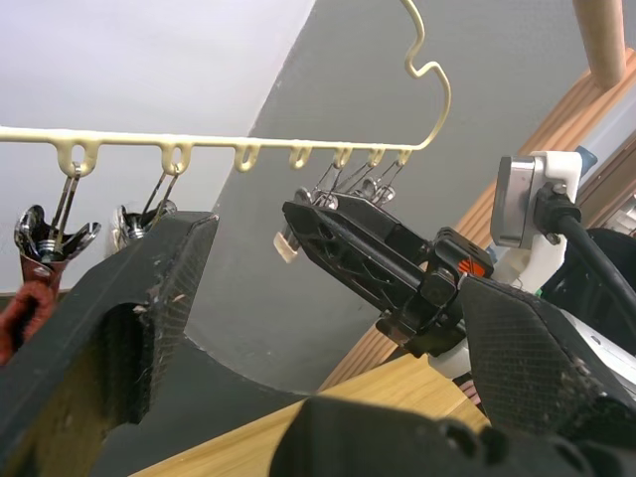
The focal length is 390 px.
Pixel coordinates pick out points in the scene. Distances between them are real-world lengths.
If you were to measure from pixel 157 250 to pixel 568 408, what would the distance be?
0.078 metres

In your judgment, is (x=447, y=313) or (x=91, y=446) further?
(x=447, y=313)

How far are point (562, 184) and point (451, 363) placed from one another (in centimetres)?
9.0

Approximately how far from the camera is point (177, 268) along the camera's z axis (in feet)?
0.232

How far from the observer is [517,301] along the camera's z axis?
0.274ft

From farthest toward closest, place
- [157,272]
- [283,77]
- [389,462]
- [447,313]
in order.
[283,77]
[447,313]
[157,272]
[389,462]

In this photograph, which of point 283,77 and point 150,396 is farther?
point 283,77

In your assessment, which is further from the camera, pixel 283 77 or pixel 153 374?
pixel 283 77

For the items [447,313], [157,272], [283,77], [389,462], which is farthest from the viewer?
[283,77]

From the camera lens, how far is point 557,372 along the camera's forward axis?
0.226 ft

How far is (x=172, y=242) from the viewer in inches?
3.01

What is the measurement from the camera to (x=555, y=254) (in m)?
0.170

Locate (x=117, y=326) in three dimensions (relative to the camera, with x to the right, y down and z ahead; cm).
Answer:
(-3.2, 1.4, 6.3)

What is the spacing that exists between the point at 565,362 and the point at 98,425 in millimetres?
82

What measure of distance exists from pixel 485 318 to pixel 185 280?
0.070 m

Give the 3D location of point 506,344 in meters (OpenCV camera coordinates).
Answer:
(0.041, 0.023, 0.085)

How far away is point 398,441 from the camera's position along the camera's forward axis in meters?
0.050

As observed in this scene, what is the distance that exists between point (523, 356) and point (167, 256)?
2.86 inches

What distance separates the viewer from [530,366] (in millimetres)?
76

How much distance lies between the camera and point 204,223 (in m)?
0.087

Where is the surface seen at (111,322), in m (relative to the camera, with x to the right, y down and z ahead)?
(-0.032, 0.013, 0.062)

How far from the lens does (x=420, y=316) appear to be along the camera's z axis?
0.538 feet
